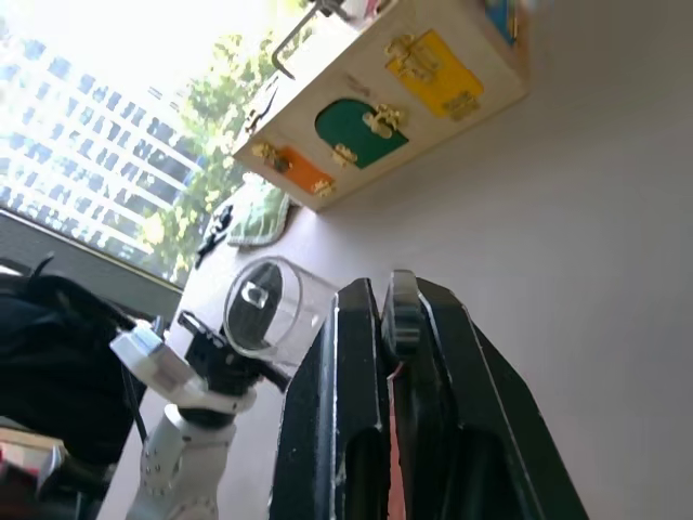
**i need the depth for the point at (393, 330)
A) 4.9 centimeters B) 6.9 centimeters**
B)

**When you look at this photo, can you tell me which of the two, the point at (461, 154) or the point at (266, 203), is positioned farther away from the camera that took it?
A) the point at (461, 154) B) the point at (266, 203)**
B)

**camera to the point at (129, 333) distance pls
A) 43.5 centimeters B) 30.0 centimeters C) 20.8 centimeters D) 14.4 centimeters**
B)

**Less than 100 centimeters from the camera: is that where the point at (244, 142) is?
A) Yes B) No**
A)

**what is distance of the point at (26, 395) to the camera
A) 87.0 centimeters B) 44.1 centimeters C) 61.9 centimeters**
A)

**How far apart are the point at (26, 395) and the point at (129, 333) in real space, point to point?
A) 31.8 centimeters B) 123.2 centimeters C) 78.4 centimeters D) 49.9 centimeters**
C)

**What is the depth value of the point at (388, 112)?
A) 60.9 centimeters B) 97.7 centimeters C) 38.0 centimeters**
C)

